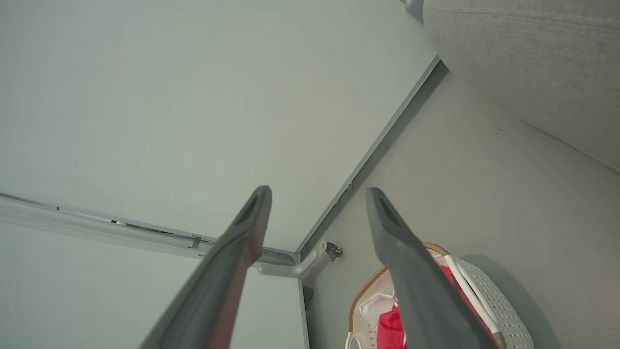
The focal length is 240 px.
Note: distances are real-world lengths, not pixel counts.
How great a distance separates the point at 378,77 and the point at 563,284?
1.862 feet

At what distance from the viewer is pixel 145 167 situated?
700 millimetres

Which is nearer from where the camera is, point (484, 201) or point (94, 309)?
point (484, 201)

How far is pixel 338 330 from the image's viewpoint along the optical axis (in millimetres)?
759

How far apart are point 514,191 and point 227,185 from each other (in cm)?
75.1

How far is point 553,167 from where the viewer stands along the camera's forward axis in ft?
1.305

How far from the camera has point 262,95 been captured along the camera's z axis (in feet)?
2.096

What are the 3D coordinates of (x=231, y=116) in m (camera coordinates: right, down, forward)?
(-0.218, -0.158, 0.659)

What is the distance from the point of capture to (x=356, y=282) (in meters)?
0.757

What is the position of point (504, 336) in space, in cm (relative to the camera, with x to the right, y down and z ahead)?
(23.4, 19.6, 27.2)

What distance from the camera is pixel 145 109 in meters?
0.605

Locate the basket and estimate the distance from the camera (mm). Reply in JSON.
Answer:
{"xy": [499, 301], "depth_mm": 332}

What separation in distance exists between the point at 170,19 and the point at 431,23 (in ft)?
1.722

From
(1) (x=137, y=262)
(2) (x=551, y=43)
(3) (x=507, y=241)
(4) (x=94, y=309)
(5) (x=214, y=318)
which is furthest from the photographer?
(1) (x=137, y=262)

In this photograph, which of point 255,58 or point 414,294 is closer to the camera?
point 414,294

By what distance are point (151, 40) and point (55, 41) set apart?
202 millimetres

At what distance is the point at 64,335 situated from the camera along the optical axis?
490mm

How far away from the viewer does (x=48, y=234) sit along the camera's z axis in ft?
2.034
